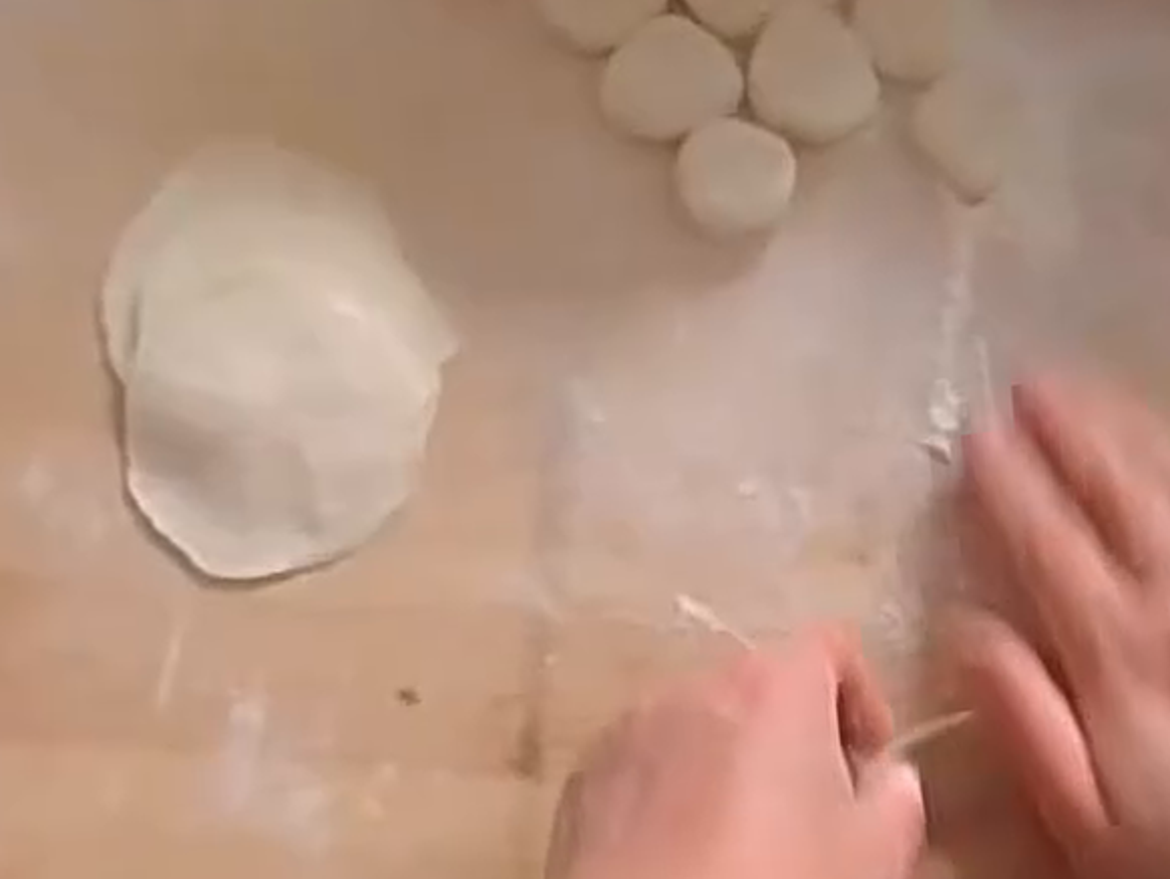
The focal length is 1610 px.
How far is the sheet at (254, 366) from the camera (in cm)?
41.4
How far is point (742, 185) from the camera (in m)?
0.427
